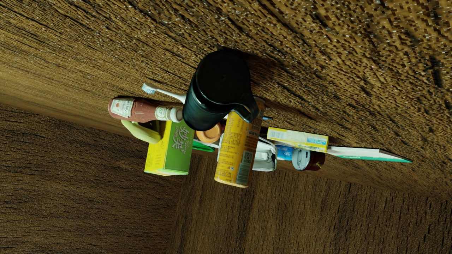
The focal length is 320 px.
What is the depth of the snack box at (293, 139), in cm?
78.3
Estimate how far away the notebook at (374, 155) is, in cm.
86.3
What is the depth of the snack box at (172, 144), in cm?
88.1
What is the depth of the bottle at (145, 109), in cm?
76.0
